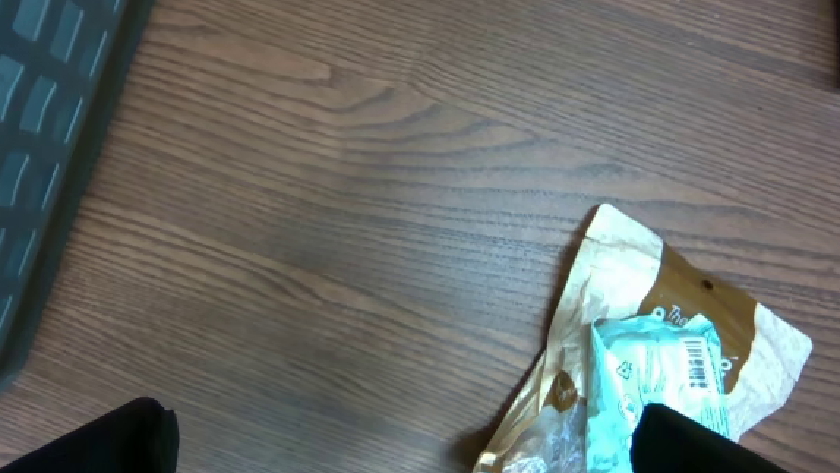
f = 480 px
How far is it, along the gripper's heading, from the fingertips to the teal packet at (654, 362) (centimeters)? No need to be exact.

approx. 12 centimeters

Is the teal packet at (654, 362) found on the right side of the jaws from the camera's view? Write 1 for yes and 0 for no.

1

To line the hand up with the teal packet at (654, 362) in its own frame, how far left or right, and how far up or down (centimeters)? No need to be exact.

right 13 centimeters; down 8 centimeters

